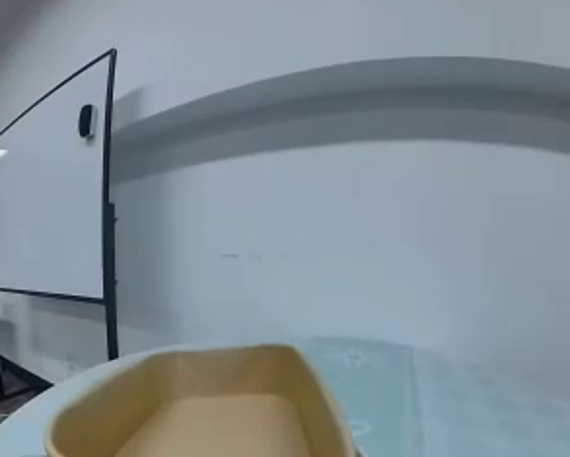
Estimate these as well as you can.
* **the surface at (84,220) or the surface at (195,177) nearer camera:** The surface at (84,220).
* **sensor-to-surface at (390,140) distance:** 91cm.
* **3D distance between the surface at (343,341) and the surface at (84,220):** 94cm.
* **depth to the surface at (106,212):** 85cm.
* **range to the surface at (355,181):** 93cm.
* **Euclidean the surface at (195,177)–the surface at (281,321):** 62cm.
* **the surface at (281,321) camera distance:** 94cm.
